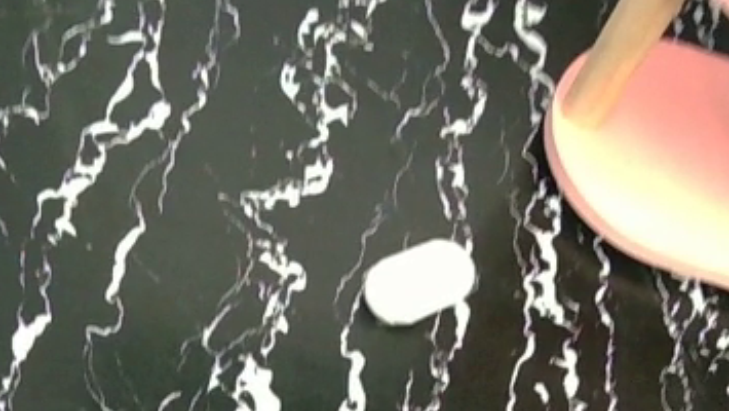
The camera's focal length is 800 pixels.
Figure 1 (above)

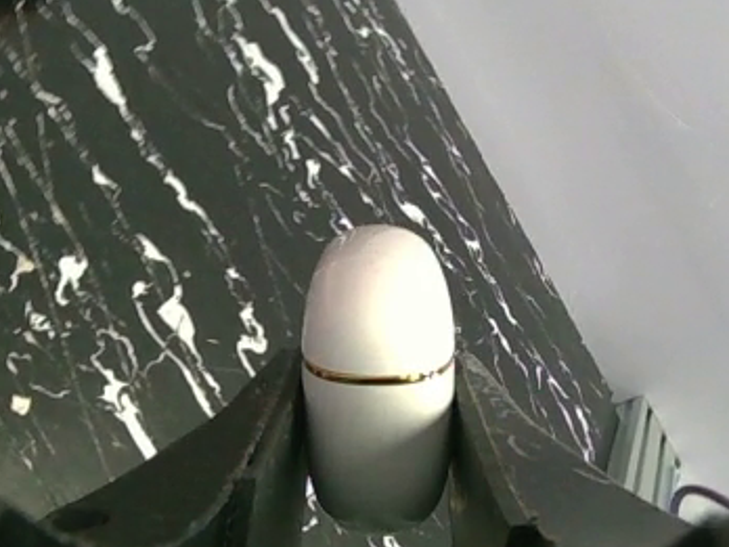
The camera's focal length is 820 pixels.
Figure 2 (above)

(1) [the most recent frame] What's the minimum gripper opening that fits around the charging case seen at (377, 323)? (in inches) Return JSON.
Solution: {"answer_in": 0.9}
